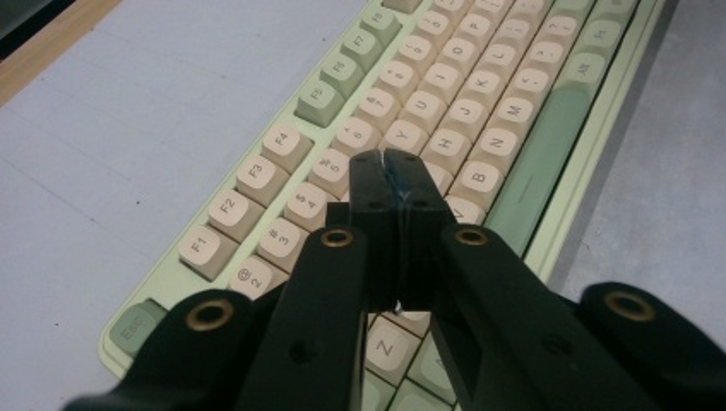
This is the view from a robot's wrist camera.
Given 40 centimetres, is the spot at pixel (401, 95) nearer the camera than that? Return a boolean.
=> True
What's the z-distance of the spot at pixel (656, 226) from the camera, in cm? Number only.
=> 15.8
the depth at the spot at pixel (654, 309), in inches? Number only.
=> 2.4
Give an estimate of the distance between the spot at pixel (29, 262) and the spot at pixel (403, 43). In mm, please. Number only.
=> 237
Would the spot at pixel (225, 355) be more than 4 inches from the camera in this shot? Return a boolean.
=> False
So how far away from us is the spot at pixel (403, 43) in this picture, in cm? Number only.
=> 18.4
